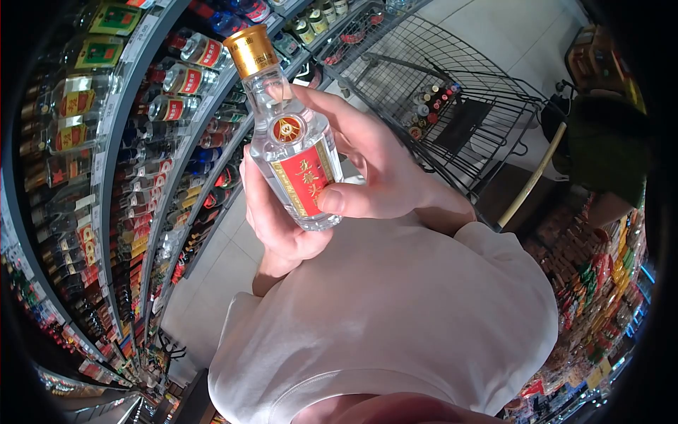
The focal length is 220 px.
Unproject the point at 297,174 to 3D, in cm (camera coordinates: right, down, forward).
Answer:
(-1.9, -2.3, 12.6)

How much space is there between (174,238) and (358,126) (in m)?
1.401

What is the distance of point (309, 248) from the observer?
8.35 inches

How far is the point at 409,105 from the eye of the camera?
85.2 cm

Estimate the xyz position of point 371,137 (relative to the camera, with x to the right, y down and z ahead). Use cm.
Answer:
(3.1, -5.7, 15.3)

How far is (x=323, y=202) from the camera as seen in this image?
133mm

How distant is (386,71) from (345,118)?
91.2cm

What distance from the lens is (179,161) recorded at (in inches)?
24.97

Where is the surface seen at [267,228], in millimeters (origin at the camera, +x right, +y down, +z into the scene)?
(-55, 13, 186)

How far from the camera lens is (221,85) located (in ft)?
1.722

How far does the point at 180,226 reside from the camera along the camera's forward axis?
108.0 centimetres

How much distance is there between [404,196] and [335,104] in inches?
3.53

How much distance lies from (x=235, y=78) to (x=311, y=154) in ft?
2.084

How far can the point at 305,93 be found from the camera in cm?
12.7

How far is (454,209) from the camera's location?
271 millimetres

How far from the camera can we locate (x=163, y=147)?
1.826 ft
